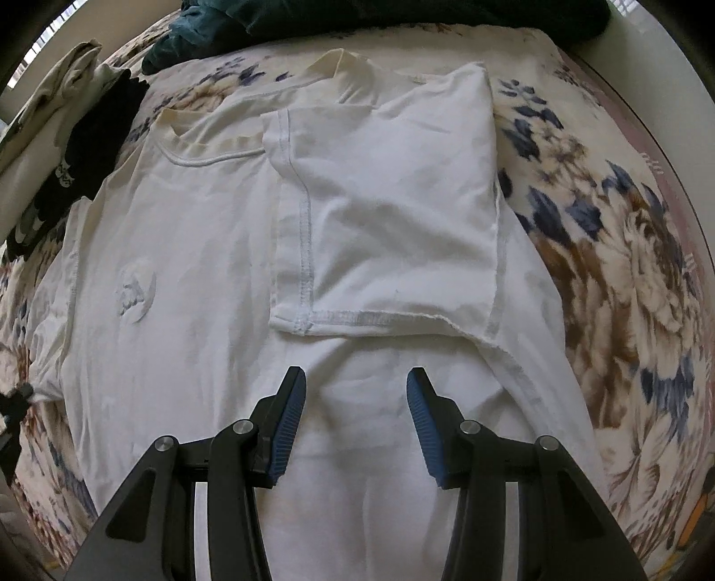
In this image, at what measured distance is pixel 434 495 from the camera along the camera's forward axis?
0.107 meters

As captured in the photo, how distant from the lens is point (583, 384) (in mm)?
138

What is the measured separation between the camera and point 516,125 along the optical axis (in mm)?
196

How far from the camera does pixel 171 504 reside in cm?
4.2

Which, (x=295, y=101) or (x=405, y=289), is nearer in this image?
(x=405, y=289)

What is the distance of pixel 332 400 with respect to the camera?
0.123m

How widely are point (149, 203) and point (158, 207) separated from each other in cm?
1.5

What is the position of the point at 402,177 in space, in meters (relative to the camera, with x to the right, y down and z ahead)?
(0.028, -0.076, 0.150)

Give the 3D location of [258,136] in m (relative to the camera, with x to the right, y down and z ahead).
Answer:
(-0.071, -0.124, 0.166)

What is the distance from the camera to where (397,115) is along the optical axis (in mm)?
171

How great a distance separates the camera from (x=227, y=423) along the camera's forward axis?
0.401ft

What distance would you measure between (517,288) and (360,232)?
9.1cm

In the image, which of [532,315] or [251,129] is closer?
[532,315]

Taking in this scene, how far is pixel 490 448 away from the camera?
0.208 ft

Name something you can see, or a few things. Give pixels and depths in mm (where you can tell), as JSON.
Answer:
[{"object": "floral blanket", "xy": [625, 277]}, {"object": "white T-shirt", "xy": [192, 250], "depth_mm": 146}, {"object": "collar", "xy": [346, 66]}]

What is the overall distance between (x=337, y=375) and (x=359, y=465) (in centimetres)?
4.6

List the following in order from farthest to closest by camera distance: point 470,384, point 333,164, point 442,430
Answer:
point 333,164 → point 470,384 → point 442,430

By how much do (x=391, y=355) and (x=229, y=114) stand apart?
233mm
